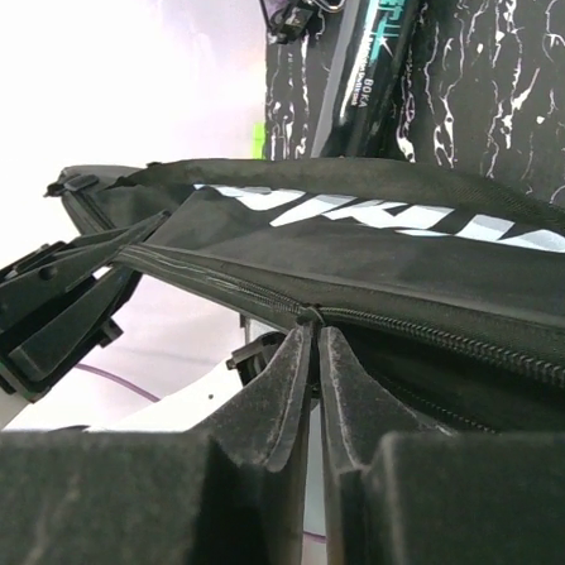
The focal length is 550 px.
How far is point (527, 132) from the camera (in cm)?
43.1
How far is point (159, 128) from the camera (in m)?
0.79
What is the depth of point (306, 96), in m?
0.70
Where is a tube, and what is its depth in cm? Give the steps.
Pixel: (382, 5)
Edges: (337, 49), (403, 65)
Size in the image = √((403 − 337)² + (65 − 49)²) = 68 px
Real size ≈ 6.6 cm
Distance from the camera = focal length × real size ÷ size in the image = 550 × 6.6 ÷ 68 = 53.4 cm
